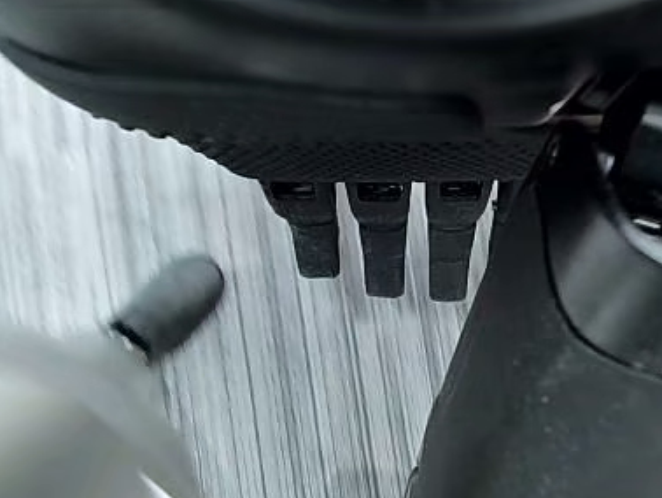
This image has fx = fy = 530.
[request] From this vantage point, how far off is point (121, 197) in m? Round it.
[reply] 0.59 m
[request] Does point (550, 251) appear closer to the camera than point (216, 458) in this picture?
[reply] yes
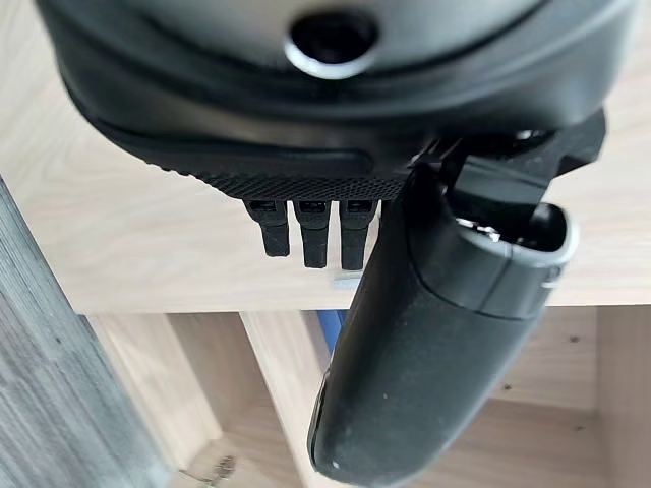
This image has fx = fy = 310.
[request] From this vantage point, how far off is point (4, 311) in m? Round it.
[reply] 0.50 m
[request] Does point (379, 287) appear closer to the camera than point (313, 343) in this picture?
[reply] yes
